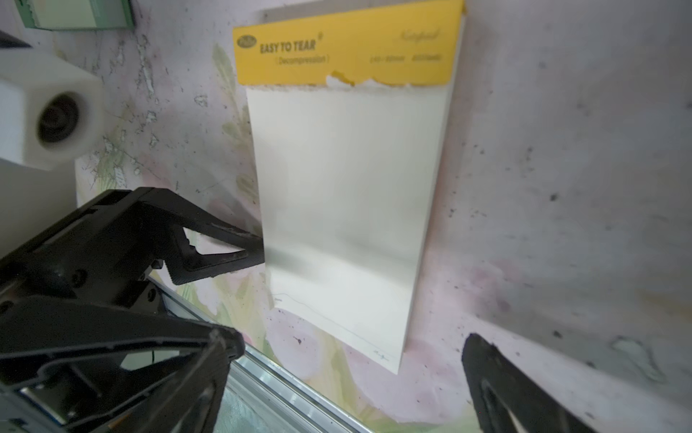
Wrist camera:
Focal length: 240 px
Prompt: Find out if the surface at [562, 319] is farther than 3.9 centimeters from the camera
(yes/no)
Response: Yes

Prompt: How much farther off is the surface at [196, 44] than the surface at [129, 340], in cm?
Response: ~4.5 centimeters

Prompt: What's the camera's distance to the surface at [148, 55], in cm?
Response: ~16.6 centimeters

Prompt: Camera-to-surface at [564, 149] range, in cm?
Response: ~7.5 centimeters

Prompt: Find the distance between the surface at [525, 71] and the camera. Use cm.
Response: ~7.3 centimeters

